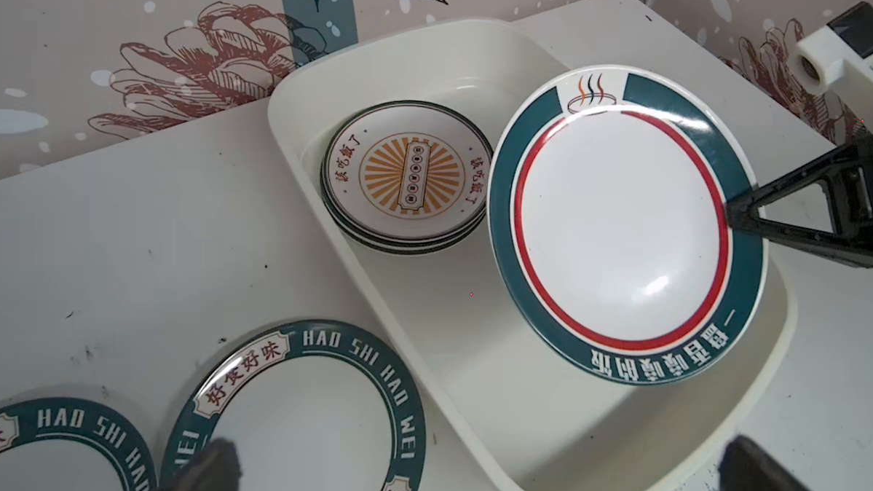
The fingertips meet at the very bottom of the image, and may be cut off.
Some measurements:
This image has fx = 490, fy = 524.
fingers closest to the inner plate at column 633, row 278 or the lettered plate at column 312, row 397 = inner plate
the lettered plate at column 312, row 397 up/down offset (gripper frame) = down: 233 mm
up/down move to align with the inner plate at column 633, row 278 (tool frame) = down: 94 mm
